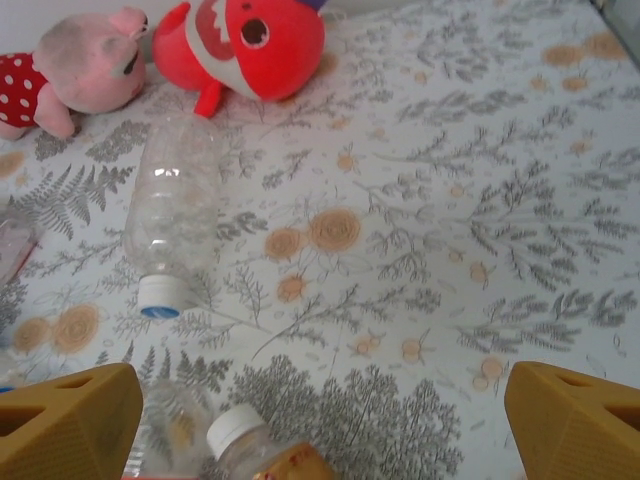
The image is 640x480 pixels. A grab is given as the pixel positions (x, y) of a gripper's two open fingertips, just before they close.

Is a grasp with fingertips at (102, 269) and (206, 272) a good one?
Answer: No

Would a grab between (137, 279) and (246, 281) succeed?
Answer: No

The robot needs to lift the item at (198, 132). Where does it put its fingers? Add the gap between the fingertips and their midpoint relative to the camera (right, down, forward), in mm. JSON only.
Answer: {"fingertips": [[121, 235], [224, 232]], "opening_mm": 86, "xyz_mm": [-110, -4, 290]}

